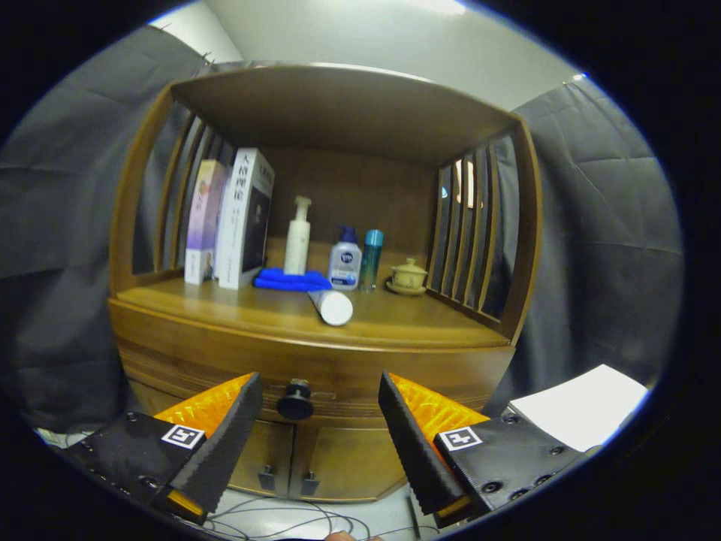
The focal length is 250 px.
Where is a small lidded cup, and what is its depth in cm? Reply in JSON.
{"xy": [408, 276], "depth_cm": 48.6}
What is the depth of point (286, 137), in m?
0.466
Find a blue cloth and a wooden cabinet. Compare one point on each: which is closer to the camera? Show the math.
Blue cloth: pixel (291, 281), depth ≈ 41.9 cm
Wooden cabinet: pixel (187, 354), depth ≈ 23.0 cm
Compare the depths: 23.0 < 41.9
Closer to the camera: wooden cabinet
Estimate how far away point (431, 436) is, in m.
0.072
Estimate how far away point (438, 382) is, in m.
0.238
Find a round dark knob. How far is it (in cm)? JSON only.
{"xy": [295, 403], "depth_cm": 20.4}
